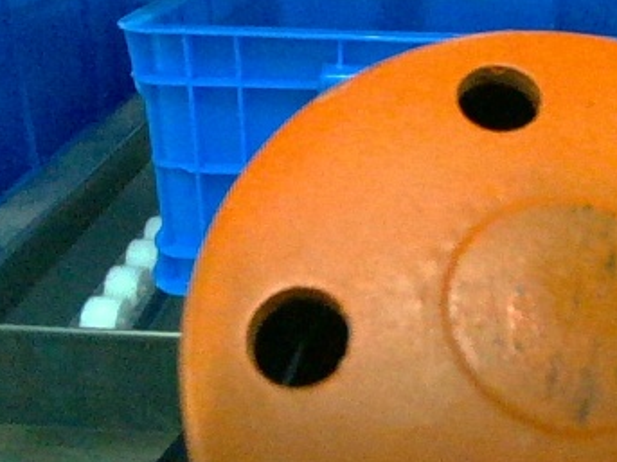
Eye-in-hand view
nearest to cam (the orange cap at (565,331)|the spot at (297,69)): The orange cap at (565,331).
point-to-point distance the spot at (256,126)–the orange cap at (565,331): 33 centimetres.
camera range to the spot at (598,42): 8 centimetres.
